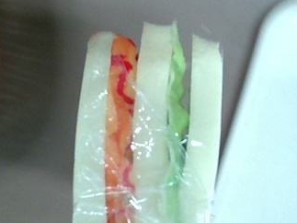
what is distance between the wrapped triangular sandwich near (145, 202) and point (273, 186)
Round it.
Somewhere around 27 cm.
what is distance between point (97, 217) and point (198, 114)
Round it.
Somewhere around 4 cm.
what is distance between point (142, 141) and point (22, 28)
Round it.
Somewhere around 24 cm.
what is distance between point (66, 50) and point (72, 90)
Round it.
Somewhere around 3 cm.
